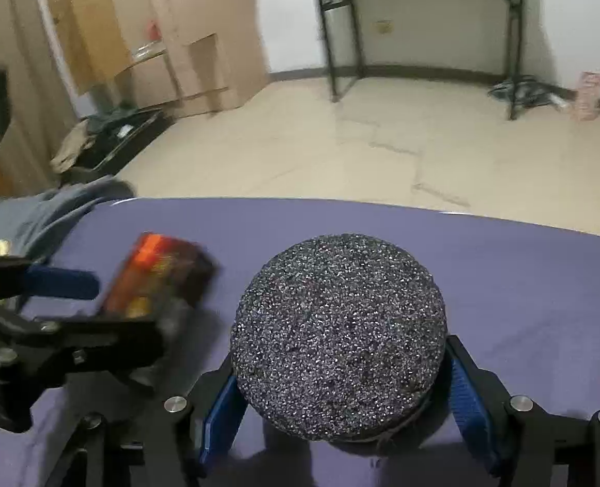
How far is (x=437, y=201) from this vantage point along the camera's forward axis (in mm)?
841

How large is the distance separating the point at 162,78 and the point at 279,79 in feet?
2.360

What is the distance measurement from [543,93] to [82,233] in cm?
181.0

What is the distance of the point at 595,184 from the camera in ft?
2.422

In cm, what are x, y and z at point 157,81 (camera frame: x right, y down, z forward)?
(-85.3, -92.4, 155.8)

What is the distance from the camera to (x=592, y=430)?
0.048 m

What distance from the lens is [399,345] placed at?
0.278ft

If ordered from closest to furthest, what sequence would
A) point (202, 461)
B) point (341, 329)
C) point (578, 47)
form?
point (202, 461) < point (341, 329) < point (578, 47)

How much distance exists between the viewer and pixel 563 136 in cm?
94.9

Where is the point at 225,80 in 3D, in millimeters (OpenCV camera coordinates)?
(-418, -846, 1501)

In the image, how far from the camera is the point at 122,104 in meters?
1.639

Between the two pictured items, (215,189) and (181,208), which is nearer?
(181,208)

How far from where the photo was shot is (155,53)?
4.760ft

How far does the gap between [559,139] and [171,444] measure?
146.9 cm

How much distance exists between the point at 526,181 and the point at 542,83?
93.3 cm

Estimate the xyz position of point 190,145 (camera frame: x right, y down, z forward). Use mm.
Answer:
(-545, -475, 1456)

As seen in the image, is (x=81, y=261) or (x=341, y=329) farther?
(x=81, y=261)

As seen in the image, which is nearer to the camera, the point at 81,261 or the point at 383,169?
the point at 81,261

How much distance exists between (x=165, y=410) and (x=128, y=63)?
6.760 feet

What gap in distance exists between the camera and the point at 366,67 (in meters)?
1.580

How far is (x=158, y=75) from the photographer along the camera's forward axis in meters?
1.524

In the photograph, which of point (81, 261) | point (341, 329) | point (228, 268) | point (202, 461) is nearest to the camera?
point (202, 461)

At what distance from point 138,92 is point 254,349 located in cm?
207.6
